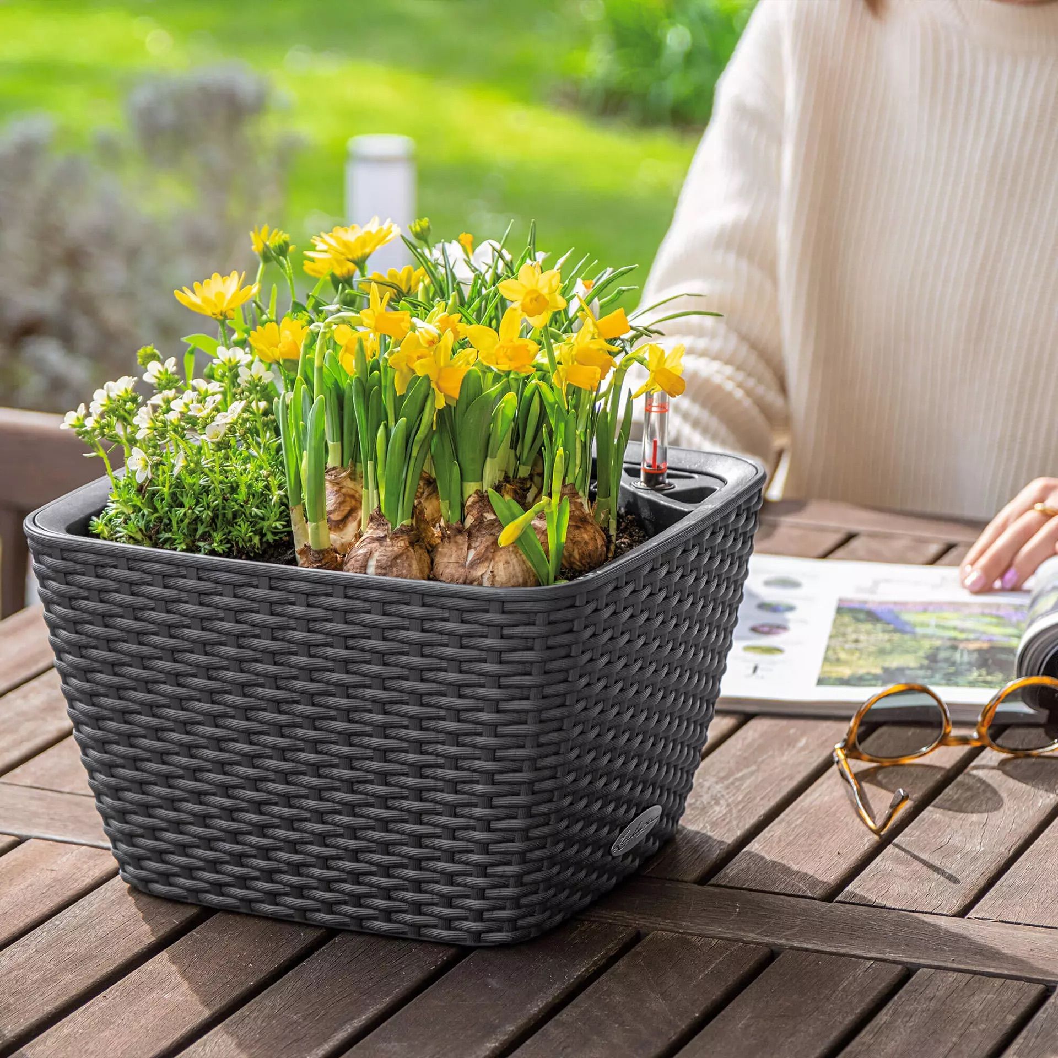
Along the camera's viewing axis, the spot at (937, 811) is 1192 mm out.
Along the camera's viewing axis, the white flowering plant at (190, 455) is 1088 mm out.
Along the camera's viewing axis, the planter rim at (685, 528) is 1077 mm out.
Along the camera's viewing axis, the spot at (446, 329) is 1016 mm out.
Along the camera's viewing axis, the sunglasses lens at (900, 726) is 1278 mm out.
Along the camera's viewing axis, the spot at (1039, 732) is 1269 mm out.
